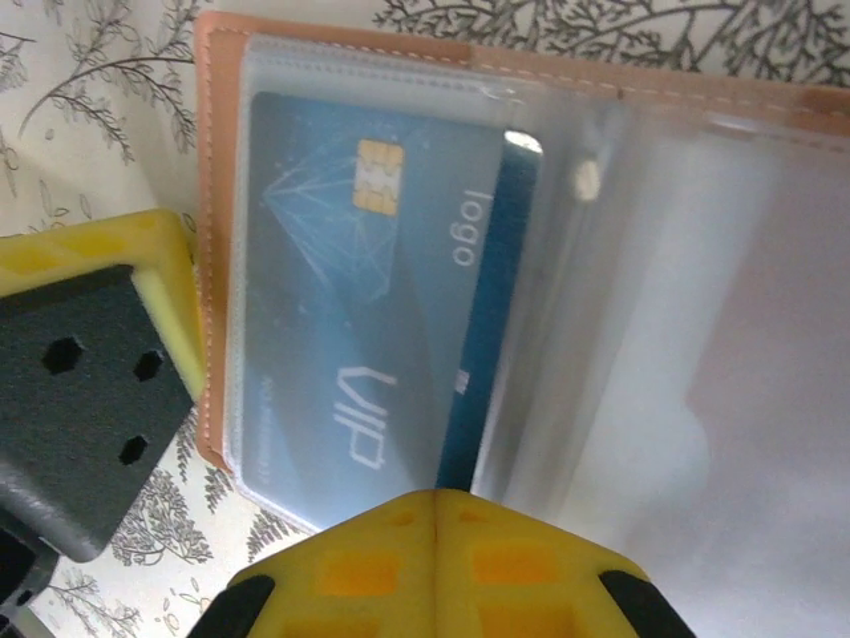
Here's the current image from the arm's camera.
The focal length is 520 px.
Determine whether the open card holder at (217, 200) lies to the right or left of the gripper in image coordinates. Answer: Left
In this image, would the blue card at (359, 306) be right or left of the open card holder at (217, 200)? Answer: Right
With the open card holder at (217, 200) as the fixed target, is the blue card at (359, 306) moved down or up in the image? Answer: Up
